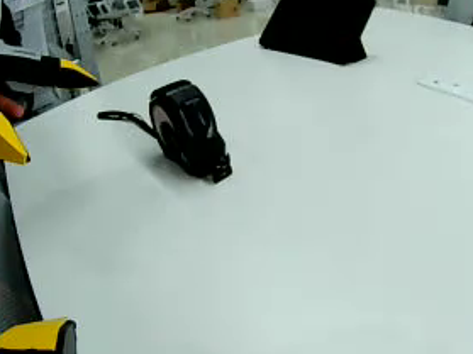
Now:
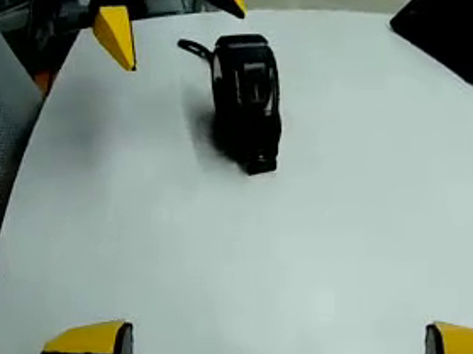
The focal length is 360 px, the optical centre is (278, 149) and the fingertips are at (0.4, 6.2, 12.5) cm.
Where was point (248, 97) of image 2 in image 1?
[196, 125]
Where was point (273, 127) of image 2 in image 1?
[218, 143]
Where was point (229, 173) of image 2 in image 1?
[199, 189]
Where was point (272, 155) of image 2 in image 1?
[226, 163]
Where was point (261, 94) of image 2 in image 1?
[205, 119]
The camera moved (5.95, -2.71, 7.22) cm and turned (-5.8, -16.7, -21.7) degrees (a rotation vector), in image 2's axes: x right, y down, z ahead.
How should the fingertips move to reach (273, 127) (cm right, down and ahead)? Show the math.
Same point in image 1: (218, 143)
Lens distortion: small
With the camera's turn undone = (218, 143) rotated by (5.8, 16.7, 21.7) degrees = (335, 105)
Disparity in x = 335 - 273 = 62 px
Pixels from centre = 335 - 278 = 57 px
Depth = (focal length * move right - pixels from centre * move ahead) / disparity = (360 * 5.95 - 57 * 7.22) / 62 = (2142 - 411.54) / 62 = 1730.46 / 62 = 27.9 cm
Right of the camera = (x - centre x) * depth / focal length = (273 - 278) * 27.9 / 360 = -0.4 cm
Down from the camera = (y - centre y) * depth / focal length = (127 - 149) * 27.9 / 360 = -1.7 cm
From the fingertips = (right, down, depth) - fingertips = (-0.4, -1.7, 27.9) - (0.4, 6.2, 12.5) = (-0.8, -7.9, 15.4) cm
Is that point where the fingertips would close? no
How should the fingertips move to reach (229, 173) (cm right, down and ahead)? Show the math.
Same point in image 1: (199, 189)
Lens distortion: small
With the camera's turn undone = (199, 189) rotated by (5.8, 16.7, 21.7) degrees = (301, 141)
Disparity in x = 301 - 229 = 72 px
Pixels from centre = 301 - 278 = 23 px
Depth = (focal length * move right - pixels from centre * move ahead) / disparity = (360 * 5.95 - 23 * 7.22) / 72 = (2142 - 166.06) / 72 = 1975.94 / 72 = 27.4 cm
Right of the camera = (x - centre x) * depth / focal length = (229 - 278) * 27.4 / 360 = -3.7 cm
Down from the camera = (y - centre y) * depth / focal length = (173 - 149) * 27.4 / 360 = 1.8 cm
From the fingertips = (right, down, depth) - fingertips = (-3.7, 1.8, 27.4) - (0.4, 6.2, 12.5) = (-4.1, -4.4, 14.9) cm
Is that point where the fingertips would close? no
